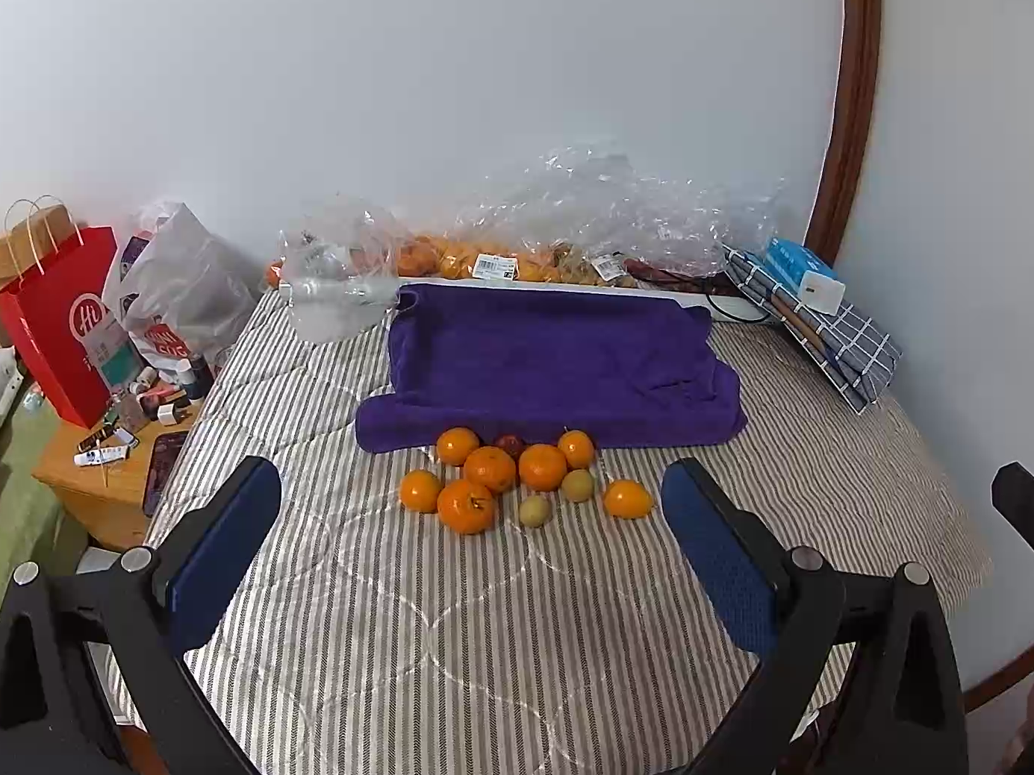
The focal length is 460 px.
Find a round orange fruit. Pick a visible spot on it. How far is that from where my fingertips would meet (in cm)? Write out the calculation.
Where the fingertips would meet: pixel (471, 448), depth ≈ 13.1 cm
Round orange fruit: pixel (464, 503), depth ≈ 31.6 cm
Forward = object depth - fingertip depth = 31.6 - 13.1 = 18.5 cm
Right of the fingertips ≈ -0.5 cm
Down from the fingertips ≈ 9.2 cm
Total distance = √(forward² + right² + down²) = √(18.5² + (-0.5)² + 9.2²) = 20.7 cm
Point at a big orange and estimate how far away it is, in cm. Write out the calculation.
Position in the image: (489, 466)
Opposite edges: (468, 455), (516, 481)
Apparent span = √((516 - 468)² + (481 - 455)²) = 55 px
Real span ≈ 4.4 cm
Depth = focal length · real span / apparent span = 460 · 4.4 / 55 = 36.8 cm
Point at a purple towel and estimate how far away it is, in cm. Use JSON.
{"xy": [535, 365], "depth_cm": 49.1}
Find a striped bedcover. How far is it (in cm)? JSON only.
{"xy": [377, 641], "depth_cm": 25.2}
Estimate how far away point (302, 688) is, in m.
0.215
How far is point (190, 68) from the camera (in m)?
0.517
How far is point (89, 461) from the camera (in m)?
0.511
